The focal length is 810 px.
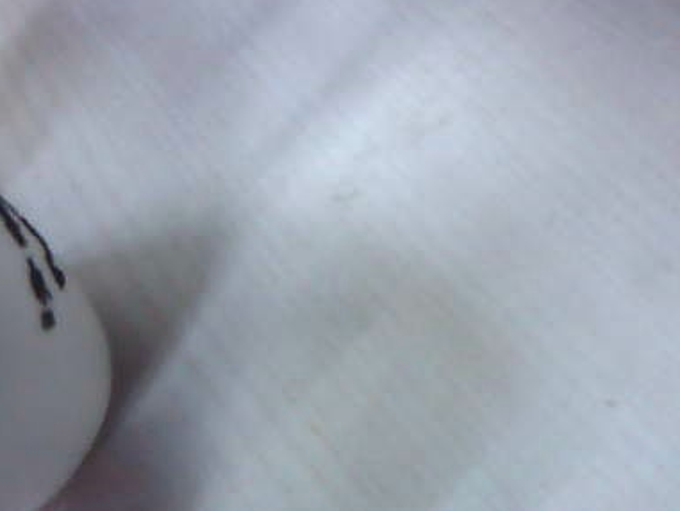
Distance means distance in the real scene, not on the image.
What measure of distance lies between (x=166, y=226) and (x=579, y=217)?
0.237ft

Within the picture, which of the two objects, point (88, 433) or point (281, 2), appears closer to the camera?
point (88, 433)

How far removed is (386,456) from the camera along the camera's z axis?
0.13 metres

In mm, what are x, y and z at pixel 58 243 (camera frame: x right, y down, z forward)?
(-52, -2, 154)

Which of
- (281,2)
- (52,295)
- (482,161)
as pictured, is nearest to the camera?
(52,295)

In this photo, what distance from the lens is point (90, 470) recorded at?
14.1cm

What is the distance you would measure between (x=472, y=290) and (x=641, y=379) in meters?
0.03

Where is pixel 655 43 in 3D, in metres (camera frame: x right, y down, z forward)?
(0.051, -0.034, 0.130)

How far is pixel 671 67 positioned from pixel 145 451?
107 mm

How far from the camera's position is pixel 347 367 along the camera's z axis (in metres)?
0.13

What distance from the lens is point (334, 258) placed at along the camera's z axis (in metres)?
0.14

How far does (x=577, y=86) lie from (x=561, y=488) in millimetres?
64

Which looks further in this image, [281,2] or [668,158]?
[281,2]

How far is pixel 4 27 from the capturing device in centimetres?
17.2

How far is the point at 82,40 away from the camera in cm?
16.5

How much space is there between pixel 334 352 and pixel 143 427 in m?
0.04

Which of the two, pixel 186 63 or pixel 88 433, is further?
pixel 186 63

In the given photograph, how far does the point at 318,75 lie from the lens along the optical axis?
0.484ft

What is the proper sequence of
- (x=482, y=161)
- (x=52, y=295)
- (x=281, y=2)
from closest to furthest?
1. (x=52, y=295)
2. (x=482, y=161)
3. (x=281, y=2)

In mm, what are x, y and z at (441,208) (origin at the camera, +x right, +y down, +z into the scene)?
(17, -8, 134)

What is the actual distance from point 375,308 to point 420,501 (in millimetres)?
31

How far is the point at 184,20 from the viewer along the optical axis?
0.16 metres

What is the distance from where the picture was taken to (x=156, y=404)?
14.0 centimetres
